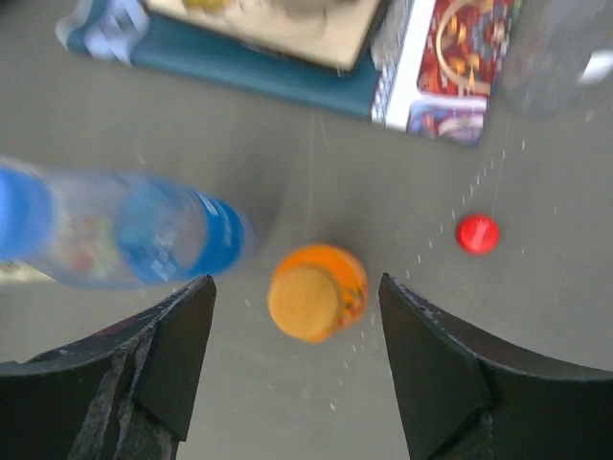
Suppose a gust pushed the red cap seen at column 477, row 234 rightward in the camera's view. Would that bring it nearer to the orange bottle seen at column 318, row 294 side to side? no
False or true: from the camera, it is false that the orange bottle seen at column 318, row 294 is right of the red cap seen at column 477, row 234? true
